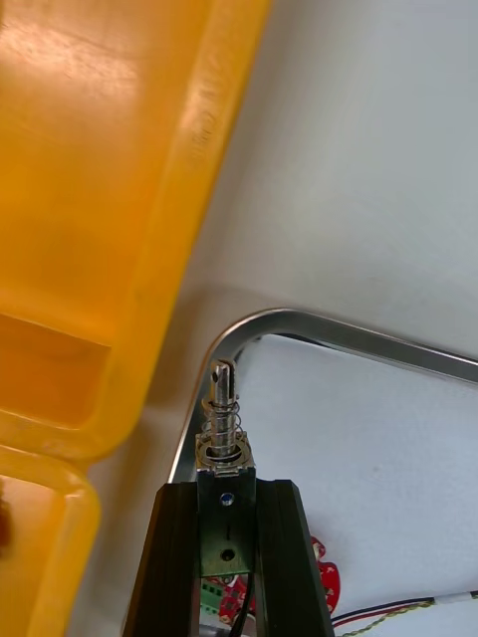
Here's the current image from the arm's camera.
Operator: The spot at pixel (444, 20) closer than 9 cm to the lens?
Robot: no
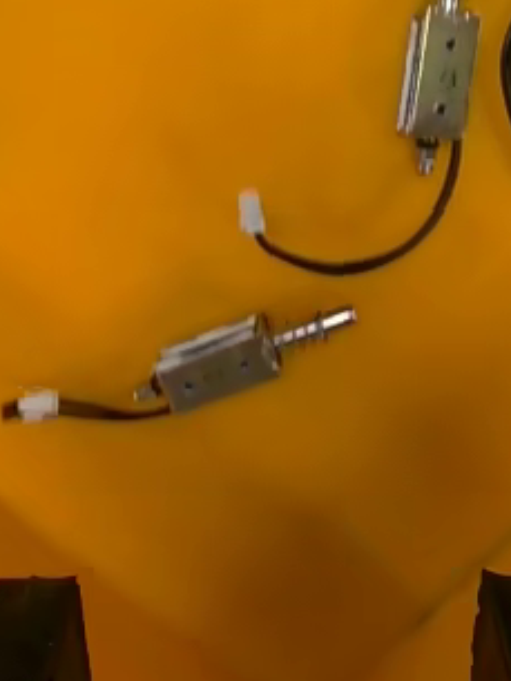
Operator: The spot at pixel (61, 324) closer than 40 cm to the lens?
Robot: yes
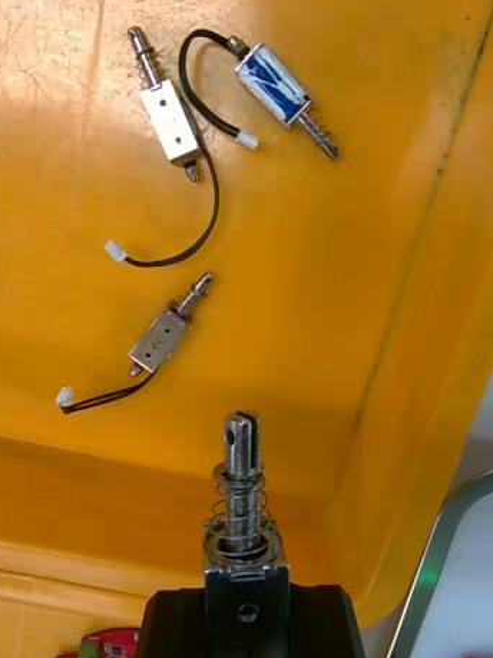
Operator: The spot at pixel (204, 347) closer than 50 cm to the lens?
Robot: yes
